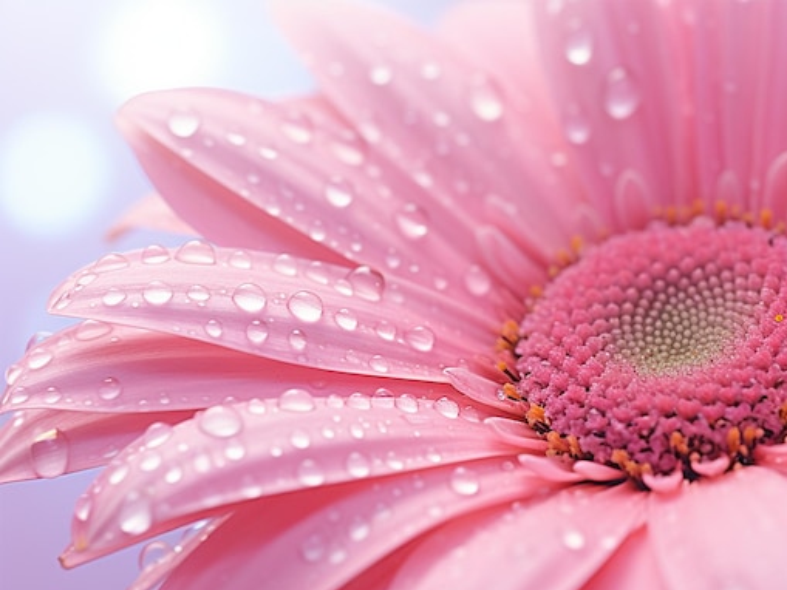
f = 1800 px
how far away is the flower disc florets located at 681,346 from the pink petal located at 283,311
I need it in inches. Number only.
1.3
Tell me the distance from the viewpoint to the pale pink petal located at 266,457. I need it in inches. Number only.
4.9
